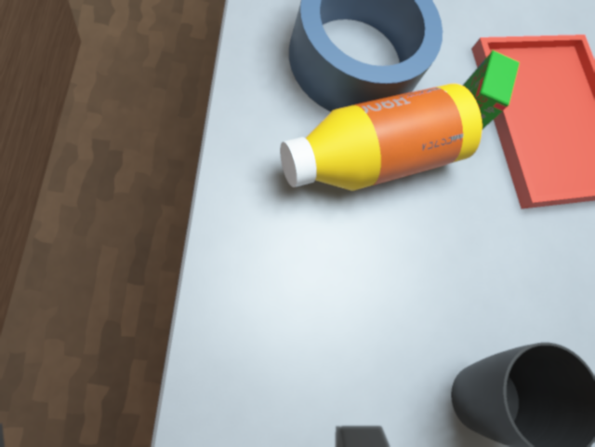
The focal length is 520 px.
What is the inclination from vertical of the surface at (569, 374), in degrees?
3
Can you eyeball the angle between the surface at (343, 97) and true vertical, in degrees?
0
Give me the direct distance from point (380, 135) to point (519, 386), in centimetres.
18
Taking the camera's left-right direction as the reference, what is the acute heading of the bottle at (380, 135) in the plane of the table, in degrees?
20
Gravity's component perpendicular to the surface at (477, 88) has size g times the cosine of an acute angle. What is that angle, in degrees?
90
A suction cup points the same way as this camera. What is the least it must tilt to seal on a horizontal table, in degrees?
21
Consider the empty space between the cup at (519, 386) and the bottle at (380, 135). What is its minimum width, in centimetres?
13
